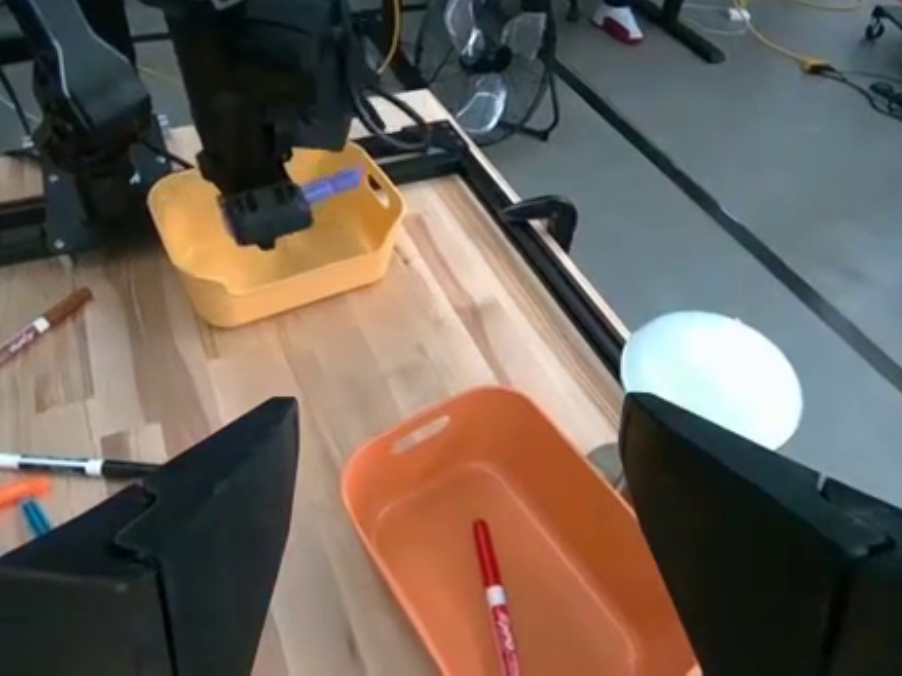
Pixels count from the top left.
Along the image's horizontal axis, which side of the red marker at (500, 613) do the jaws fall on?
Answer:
left
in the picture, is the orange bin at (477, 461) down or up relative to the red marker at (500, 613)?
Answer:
up
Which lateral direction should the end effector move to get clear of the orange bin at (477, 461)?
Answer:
left
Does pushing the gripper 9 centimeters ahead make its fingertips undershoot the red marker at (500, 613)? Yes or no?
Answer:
yes
